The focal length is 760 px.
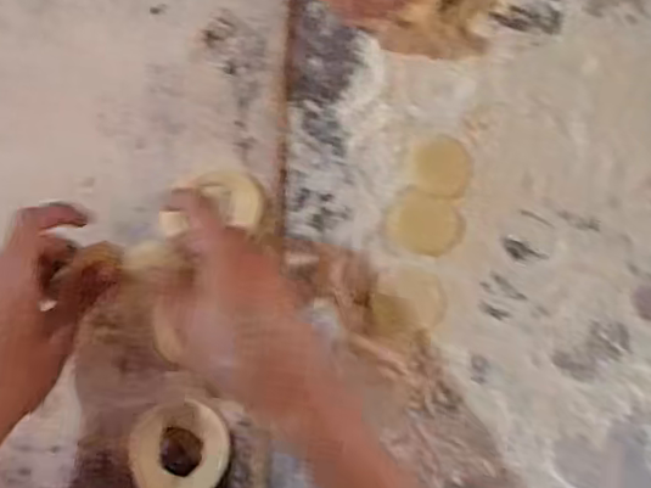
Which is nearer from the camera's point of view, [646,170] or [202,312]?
[202,312]

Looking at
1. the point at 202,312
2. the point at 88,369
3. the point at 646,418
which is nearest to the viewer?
the point at 202,312

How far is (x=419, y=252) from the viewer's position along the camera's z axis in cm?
59.7

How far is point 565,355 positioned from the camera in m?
0.61

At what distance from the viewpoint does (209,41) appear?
0.58 metres

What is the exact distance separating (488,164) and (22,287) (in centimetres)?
36.3

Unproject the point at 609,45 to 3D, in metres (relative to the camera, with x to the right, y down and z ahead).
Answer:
(0.233, -0.166, 0.636)

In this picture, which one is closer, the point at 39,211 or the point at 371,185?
the point at 39,211

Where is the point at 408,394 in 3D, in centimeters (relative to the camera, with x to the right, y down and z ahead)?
(5.9, 10.8, 58.1)

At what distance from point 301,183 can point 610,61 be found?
275 mm

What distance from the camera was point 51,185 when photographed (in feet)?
1.84

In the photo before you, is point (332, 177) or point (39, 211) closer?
point (39, 211)

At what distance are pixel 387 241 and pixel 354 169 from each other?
0.201ft

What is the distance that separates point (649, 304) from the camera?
2.037 ft

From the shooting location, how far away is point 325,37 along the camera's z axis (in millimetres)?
607

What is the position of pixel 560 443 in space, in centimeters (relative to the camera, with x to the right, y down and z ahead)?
(16.9, 14.2, 59.3)

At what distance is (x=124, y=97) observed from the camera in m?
0.57

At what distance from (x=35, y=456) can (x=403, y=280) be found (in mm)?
296

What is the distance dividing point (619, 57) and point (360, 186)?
0.24 metres

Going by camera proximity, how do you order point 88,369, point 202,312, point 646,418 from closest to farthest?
point 202,312 → point 88,369 → point 646,418

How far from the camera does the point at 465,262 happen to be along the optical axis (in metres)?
0.60

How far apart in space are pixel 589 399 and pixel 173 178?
0.35 meters

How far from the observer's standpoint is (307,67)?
0.60 metres
